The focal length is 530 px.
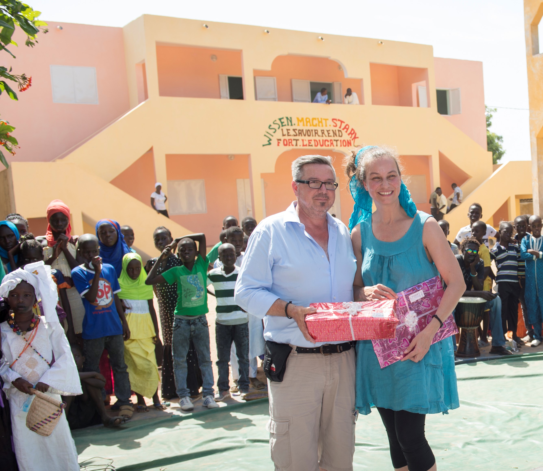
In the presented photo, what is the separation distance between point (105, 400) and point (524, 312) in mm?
5595

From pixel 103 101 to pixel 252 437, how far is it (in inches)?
581

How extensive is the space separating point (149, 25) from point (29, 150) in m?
5.16

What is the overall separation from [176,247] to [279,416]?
436 centimetres

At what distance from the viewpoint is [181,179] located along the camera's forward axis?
18359mm

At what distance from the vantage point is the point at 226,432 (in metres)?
4.72

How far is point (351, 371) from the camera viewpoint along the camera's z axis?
286 cm

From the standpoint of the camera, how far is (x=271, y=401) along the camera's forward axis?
2.84 meters

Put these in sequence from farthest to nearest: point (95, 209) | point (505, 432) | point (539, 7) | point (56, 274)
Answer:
point (95, 209)
point (539, 7)
point (56, 274)
point (505, 432)

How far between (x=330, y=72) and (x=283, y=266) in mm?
19344

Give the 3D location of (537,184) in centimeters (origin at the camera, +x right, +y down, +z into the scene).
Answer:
(560, -108, 1122)

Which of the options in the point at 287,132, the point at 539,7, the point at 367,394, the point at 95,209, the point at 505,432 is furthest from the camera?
the point at 287,132

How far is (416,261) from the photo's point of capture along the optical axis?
9.14 ft

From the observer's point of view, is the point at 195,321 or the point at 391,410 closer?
the point at 391,410

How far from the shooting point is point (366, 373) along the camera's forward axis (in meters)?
2.83

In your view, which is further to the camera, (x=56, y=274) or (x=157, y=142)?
(x=157, y=142)

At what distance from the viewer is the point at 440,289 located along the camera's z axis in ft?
9.17

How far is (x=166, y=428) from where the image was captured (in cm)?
492

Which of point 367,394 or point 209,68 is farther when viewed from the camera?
point 209,68

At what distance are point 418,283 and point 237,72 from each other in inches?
691

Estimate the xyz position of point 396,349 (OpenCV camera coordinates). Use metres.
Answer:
(0.63, 0.58, 2.71)

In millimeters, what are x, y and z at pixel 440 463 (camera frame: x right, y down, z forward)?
(1216, 1642, 3840)

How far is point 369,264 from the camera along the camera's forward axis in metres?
2.87
